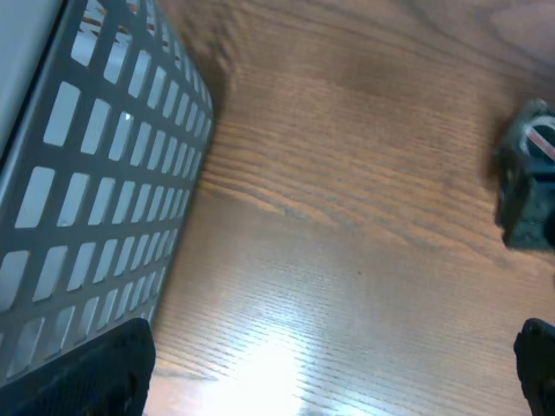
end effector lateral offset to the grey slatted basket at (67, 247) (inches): left by 5.2
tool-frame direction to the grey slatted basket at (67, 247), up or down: down
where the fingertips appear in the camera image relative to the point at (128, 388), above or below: above
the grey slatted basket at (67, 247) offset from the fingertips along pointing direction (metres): 0.088
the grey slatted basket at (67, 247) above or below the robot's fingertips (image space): above
